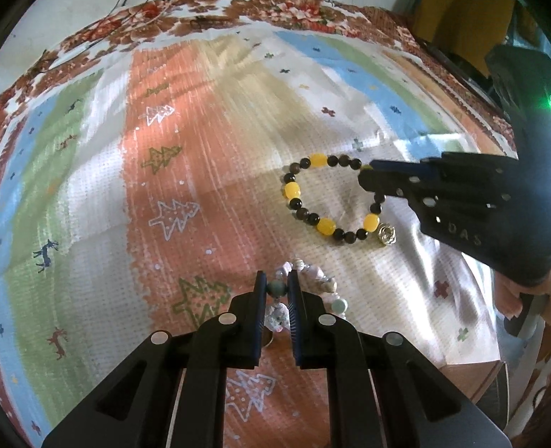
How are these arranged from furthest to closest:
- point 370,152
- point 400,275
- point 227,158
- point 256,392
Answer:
point 370,152 > point 227,158 > point 400,275 > point 256,392

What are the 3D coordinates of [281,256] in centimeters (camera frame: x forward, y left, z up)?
(15.7, -0.5, -2.3)

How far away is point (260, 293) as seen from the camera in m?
0.100

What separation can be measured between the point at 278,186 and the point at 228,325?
0.129m

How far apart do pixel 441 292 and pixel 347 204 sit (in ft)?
0.427

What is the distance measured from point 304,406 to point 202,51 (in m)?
0.479

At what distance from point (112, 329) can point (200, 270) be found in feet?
0.274

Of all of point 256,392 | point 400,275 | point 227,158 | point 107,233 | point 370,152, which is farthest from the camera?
point 370,152

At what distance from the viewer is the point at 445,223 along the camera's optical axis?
0.266ft

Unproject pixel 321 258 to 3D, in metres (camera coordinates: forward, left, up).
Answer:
(0.160, -0.035, -0.026)

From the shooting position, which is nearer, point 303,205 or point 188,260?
point 188,260

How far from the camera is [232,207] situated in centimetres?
16.8

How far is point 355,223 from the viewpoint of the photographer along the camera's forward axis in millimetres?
177

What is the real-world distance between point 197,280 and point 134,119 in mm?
202

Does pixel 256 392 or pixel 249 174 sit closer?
pixel 256 392

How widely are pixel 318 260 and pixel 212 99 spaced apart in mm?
214

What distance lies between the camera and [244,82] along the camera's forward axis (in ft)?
0.813

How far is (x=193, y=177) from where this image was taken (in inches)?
6.88

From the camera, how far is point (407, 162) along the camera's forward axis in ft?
0.449

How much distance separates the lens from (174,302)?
13.0 cm

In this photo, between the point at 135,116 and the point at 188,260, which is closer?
the point at 188,260

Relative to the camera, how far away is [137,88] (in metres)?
0.222

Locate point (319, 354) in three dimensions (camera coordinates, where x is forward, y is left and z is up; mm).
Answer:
(65, -15, -44)
